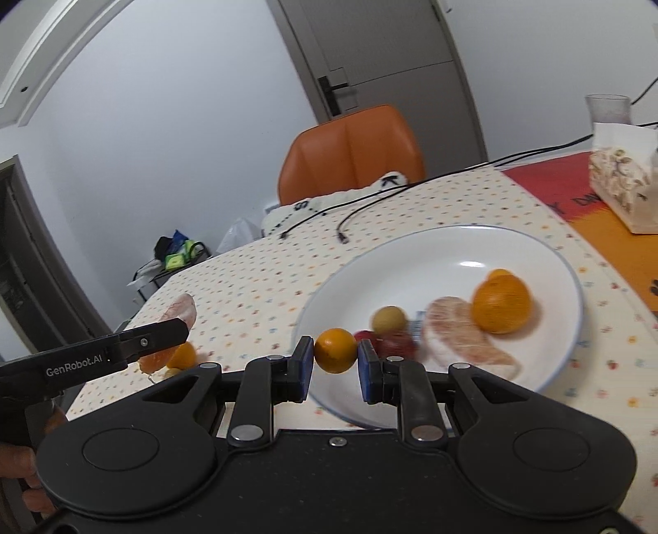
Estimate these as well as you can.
- distance camera to the small orange at pixel (335, 350): 12.9cm
- the white plate at pixel (411, 259) depth estimate: 27.9cm
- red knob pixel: Not found
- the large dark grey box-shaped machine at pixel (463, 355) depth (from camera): Not in the image
- point (338, 239) z-depth: 44.5cm
